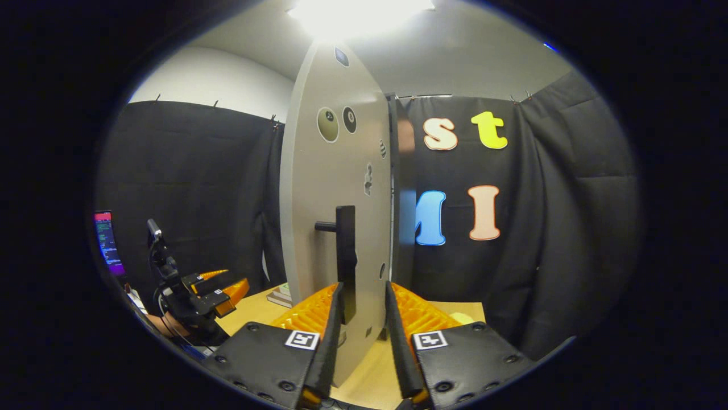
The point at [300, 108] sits 14.6 centimeters from the camera.
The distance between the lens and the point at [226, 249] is 89.3 centimeters.
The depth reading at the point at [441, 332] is 6.3 centimeters.
